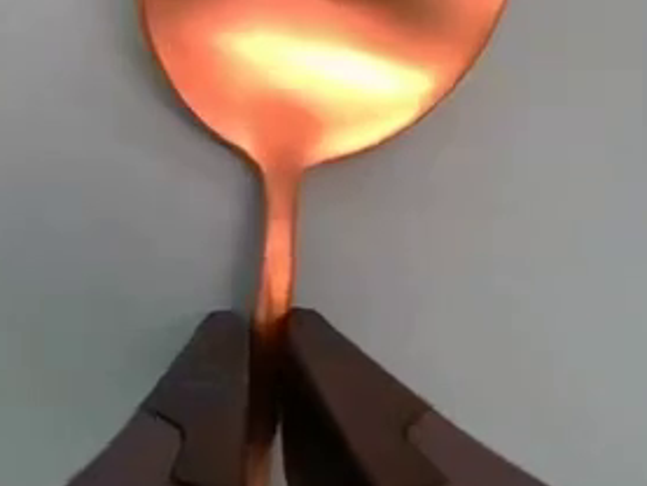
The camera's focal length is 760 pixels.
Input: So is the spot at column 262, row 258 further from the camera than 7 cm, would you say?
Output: Yes.
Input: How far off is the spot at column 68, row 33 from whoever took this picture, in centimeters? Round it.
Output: Maybe 9 cm.
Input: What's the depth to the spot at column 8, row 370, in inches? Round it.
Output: Estimated at 4 in.
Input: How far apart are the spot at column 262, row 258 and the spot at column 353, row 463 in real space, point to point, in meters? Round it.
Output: Just about 0.04 m.
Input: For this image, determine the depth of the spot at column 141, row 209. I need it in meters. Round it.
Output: Around 0.10 m.
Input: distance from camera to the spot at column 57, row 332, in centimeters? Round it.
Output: Estimated at 9 cm.
